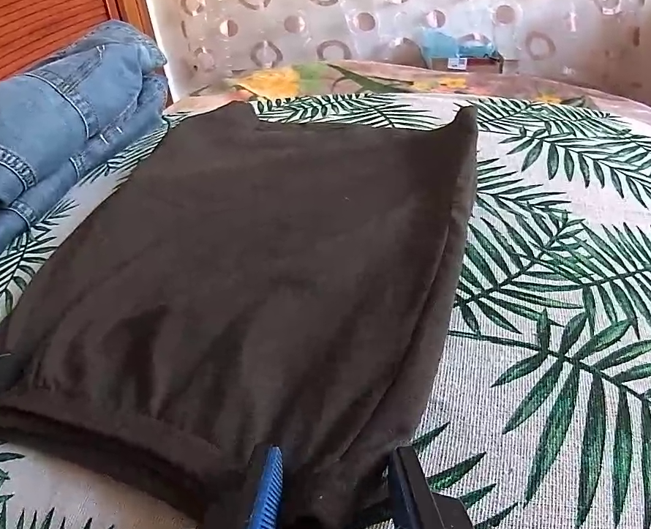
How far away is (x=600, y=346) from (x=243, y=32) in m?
2.247

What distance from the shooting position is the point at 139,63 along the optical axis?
372 millimetres

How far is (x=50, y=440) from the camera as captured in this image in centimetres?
15.0

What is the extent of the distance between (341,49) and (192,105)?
0.999 meters

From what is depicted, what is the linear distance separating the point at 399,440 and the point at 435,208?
12.9 centimetres

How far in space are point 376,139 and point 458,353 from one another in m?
0.194

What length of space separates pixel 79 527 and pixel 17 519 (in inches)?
1.25

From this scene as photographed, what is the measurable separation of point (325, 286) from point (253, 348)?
0.138 feet

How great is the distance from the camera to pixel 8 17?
0.763m

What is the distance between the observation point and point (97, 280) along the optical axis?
21.5cm

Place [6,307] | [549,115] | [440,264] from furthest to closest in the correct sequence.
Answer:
[549,115]
[6,307]
[440,264]

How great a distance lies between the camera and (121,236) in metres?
0.242

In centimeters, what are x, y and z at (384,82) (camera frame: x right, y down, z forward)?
(16.7, -53.9, 127.6)

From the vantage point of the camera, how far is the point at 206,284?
20.2 cm

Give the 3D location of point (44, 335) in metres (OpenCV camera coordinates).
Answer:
(-0.133, 0.028, 0.188)

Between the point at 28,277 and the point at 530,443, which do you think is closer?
the point at 530,443

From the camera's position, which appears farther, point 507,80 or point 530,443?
point 507,80

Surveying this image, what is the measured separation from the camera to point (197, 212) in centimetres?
25.5

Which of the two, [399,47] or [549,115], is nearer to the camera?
[549,115]

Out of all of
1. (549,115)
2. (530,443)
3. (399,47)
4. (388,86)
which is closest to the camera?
(530,443)

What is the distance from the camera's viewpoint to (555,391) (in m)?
0.137

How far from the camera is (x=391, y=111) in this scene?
1.178 ft

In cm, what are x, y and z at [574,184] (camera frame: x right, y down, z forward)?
(14.4, -5.3, 24.2)
